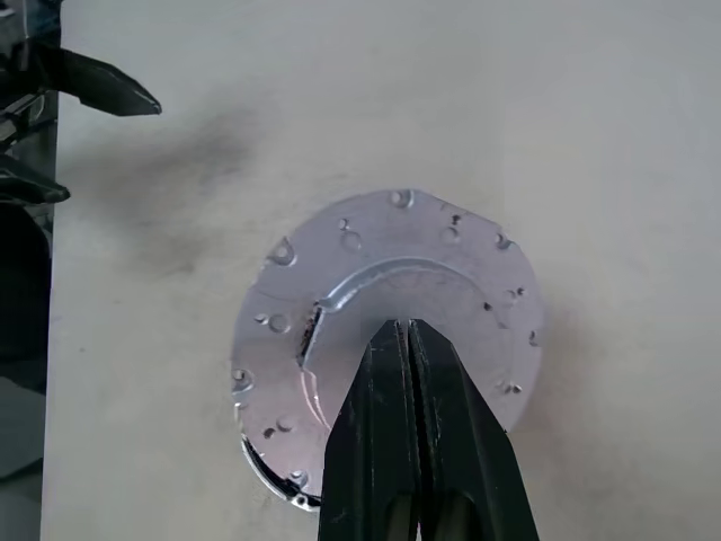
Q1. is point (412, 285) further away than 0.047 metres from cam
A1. Yes

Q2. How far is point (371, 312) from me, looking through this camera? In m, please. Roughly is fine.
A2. Around 0.11 metres

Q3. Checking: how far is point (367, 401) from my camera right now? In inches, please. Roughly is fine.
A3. Around 3 inches

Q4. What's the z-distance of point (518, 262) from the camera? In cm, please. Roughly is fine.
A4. Around 12 centimetres

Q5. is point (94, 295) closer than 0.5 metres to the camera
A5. Yes

